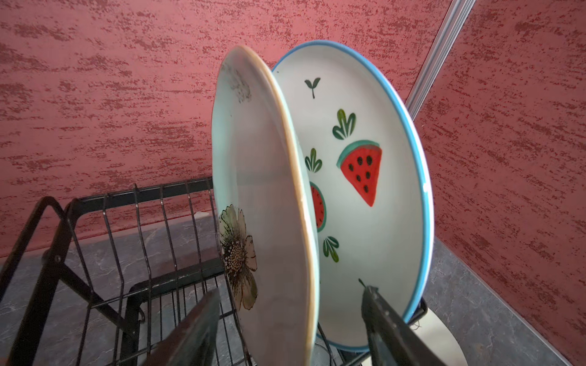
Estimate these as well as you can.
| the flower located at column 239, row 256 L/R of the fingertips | Left. |
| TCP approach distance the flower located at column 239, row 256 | 3 in. |
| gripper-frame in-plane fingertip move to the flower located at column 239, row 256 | Left 2 in, then down 2 in. |
